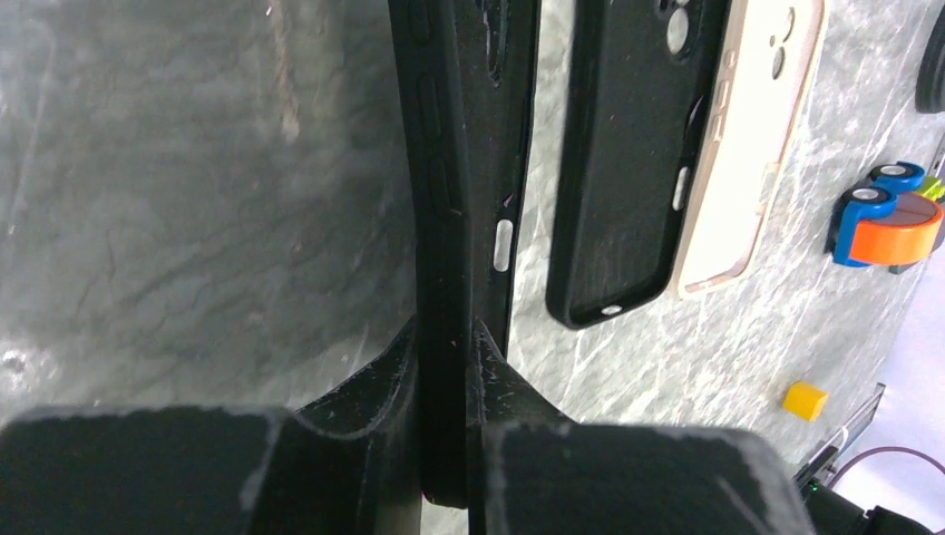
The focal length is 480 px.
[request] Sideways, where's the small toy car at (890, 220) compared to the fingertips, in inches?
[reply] 12 in right
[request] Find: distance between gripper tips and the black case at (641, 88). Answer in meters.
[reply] 0.12 m
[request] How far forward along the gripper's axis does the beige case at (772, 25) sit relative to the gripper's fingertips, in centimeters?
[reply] 15 cm
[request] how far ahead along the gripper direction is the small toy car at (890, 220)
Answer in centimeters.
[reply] 17 cm
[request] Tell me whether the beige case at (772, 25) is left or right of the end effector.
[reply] right
